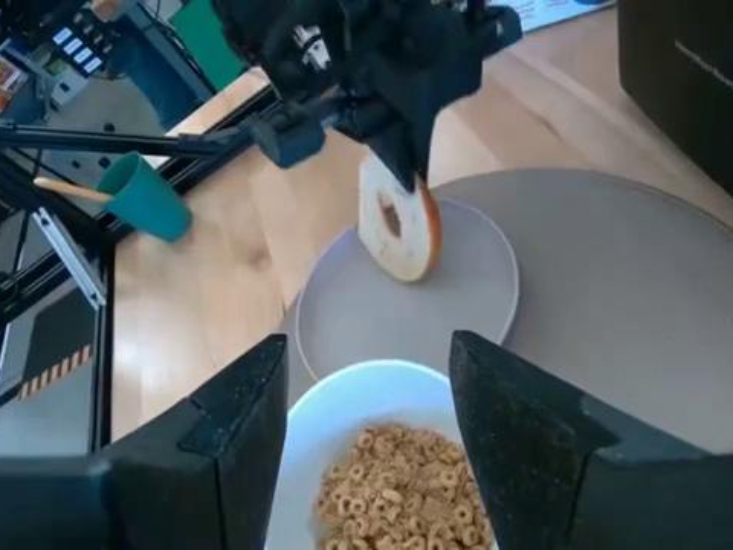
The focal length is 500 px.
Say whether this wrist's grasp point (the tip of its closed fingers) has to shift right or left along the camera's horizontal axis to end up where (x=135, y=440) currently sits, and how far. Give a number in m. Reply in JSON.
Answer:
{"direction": "left", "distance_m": 0.029}

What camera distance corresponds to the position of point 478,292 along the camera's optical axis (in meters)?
0.381

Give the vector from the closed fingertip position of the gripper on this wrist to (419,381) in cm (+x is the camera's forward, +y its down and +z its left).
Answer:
(19.6, 4.6, -3.1)

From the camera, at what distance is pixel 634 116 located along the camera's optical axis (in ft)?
1.334

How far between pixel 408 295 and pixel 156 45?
172.2 cm

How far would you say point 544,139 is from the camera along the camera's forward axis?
436 mm

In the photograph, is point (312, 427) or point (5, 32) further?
point (5, 32)

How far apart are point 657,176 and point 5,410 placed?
754 millimetres

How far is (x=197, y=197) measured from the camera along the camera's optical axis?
0.647 m

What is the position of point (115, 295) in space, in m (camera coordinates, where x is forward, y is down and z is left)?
(0.623, 0.027, 0.331)

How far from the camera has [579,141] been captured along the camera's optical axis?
418 mm

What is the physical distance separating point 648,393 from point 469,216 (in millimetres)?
178

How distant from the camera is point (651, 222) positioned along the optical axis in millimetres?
356

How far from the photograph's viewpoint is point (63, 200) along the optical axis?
628 millimetres

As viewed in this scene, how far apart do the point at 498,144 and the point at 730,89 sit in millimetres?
192

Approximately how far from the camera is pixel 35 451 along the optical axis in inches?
20.70

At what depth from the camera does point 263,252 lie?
528 mm

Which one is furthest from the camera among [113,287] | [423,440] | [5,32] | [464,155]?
[5,32]

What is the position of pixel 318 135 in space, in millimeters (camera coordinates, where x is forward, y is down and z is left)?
(284, -81, 28)

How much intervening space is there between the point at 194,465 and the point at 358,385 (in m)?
0.274

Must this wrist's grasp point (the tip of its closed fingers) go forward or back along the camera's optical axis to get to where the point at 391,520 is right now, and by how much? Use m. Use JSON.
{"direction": "forward", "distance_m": 0.178}

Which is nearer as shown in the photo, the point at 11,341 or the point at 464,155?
the point at 464,155

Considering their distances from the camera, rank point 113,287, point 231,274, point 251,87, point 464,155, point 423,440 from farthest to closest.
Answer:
point 251,87
point 113,287
point 231,274
point 464,155
point 423,440

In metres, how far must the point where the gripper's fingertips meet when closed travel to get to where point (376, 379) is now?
0.215

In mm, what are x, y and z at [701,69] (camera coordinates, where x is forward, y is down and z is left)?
(293, -115, -187)

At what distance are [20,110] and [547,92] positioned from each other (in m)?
3.097

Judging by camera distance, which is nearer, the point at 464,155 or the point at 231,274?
the point at 464,155
